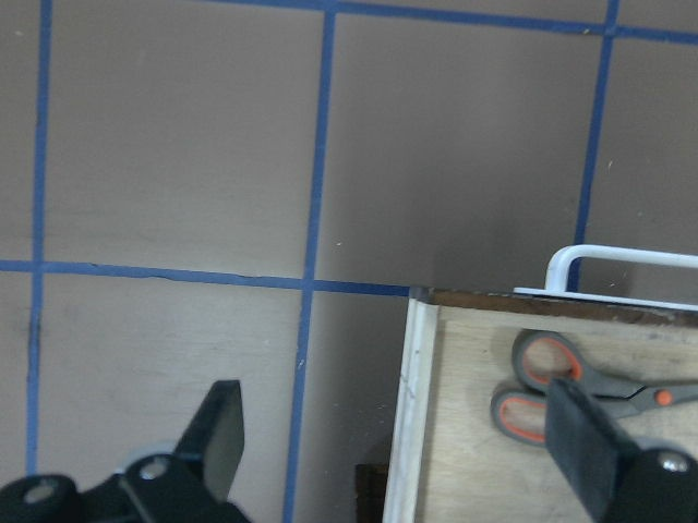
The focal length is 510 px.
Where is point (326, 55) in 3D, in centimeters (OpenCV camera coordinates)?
(-2.6, -17.5, 43.4)

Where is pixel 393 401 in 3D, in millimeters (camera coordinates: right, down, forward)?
(32, 129, 465)

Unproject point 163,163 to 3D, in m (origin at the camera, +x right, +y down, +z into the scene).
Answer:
(-0.167, -0.083, 0.438)

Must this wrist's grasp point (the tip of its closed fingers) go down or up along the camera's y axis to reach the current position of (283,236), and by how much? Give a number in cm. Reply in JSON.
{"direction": "up", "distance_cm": 5.9}

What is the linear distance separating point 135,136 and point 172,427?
10.20 inches

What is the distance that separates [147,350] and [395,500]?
0.259 meters

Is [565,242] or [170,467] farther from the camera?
[565,242]

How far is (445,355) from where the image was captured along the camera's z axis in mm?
329

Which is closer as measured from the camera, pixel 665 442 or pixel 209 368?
pixel 665 442

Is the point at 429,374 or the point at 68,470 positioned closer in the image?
the point at 429,374

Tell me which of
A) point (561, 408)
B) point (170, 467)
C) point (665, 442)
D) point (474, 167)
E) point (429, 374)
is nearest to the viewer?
point (170, 467)

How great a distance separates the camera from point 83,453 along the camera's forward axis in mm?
459

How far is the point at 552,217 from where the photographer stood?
453mm

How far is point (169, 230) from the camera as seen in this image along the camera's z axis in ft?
1.455

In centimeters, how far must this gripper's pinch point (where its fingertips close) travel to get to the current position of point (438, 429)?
19.5

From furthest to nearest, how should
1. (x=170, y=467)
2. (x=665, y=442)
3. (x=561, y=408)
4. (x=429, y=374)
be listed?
1. (x=665, y=442)
2. (x=429, y=374)
3. (x=561, y=408)
4. (x=170, y=467)

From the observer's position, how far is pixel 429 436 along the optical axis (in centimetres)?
33.6

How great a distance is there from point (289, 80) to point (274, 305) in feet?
0.642

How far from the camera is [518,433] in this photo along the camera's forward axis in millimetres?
336

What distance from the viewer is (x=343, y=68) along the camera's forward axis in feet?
1.427

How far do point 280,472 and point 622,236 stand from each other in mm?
376

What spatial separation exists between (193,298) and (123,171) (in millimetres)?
124

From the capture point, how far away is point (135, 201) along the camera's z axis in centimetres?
44.0

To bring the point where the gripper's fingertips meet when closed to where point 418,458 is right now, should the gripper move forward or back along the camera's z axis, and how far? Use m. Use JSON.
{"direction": "forward", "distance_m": 0.140}

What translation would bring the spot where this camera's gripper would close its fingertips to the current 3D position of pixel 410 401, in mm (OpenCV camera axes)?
(20, 47, 148)

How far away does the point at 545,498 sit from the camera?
344 millimetres

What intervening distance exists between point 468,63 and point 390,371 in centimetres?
27.8
